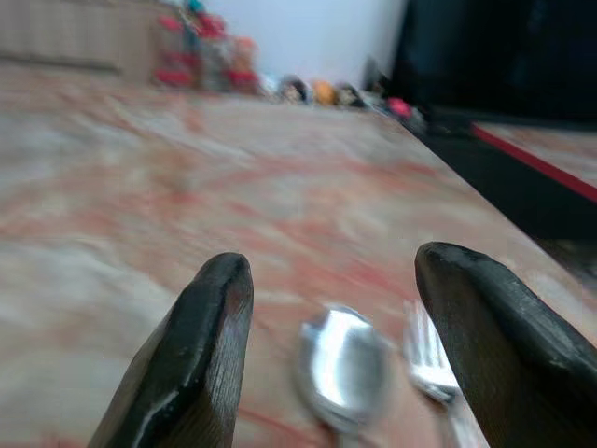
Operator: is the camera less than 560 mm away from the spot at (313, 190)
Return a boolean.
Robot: True
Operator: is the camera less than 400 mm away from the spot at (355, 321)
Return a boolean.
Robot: True
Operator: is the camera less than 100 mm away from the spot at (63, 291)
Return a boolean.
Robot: False
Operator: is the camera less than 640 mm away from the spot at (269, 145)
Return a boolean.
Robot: True
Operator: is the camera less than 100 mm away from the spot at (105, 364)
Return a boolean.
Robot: False
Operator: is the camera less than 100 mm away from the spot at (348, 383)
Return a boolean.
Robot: False
